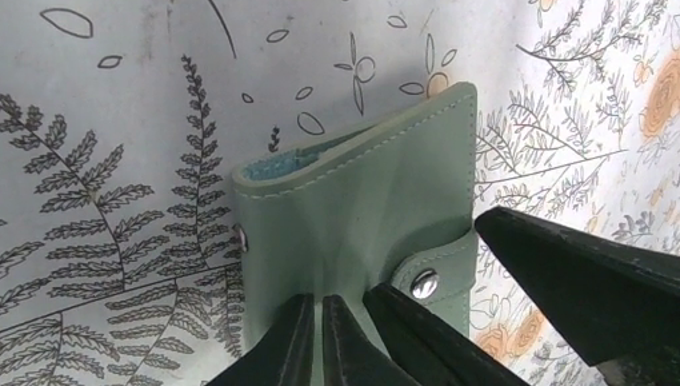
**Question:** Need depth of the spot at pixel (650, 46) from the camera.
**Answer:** 26.9cm.

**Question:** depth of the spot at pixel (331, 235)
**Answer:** 13.9cm.

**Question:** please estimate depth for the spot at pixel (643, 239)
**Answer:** 37.3cm.

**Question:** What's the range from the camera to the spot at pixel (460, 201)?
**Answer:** 16.8cm.

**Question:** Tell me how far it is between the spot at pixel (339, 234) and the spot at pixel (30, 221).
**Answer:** 6.8cm.

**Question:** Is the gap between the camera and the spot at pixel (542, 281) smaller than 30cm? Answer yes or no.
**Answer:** Yes.

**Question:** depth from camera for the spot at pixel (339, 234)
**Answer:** 14.1cm.

